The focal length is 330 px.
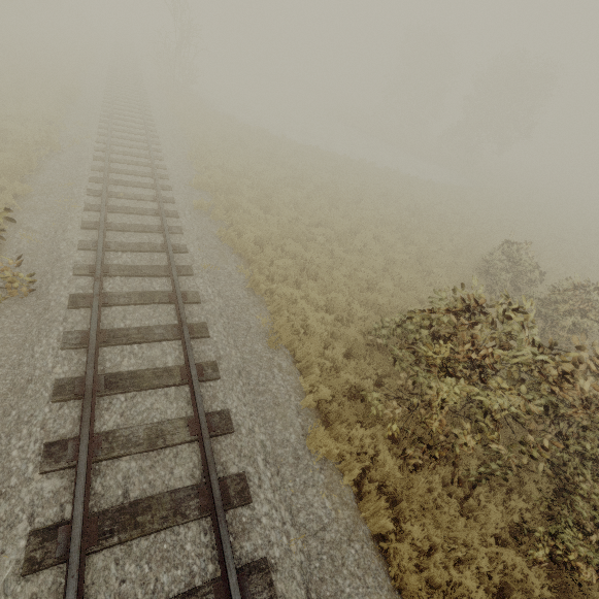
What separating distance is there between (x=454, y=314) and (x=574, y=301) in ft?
23.4

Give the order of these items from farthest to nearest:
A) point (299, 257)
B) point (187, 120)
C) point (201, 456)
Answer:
point (187, 120) → point (299, 257) → point (201, 456)

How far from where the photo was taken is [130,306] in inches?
263

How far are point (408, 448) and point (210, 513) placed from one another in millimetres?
3579

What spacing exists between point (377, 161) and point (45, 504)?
1232 inches

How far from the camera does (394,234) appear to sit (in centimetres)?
1502

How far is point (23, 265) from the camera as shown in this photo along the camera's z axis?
22.7 ft

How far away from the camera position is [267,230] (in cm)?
1146

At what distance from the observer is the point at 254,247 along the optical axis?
1066 cm

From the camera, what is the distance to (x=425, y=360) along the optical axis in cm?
606

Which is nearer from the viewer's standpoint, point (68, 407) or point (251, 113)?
point (68, 407)

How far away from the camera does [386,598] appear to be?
441 cm

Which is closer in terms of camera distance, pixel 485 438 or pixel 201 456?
pixel 201 456

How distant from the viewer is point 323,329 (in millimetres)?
8368

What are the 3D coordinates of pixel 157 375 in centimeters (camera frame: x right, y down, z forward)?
(-242, 129, 560)

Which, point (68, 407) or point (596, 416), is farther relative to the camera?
point (596, 416)

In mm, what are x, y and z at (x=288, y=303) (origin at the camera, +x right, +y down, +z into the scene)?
(-304, 91, 8605)

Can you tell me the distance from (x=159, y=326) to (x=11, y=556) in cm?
366

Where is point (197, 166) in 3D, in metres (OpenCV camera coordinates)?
(-4.45, -5.80, 14.05)

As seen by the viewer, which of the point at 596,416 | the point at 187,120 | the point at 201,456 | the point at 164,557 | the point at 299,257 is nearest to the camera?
the point at 164,557

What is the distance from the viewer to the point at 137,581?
12.0 ft
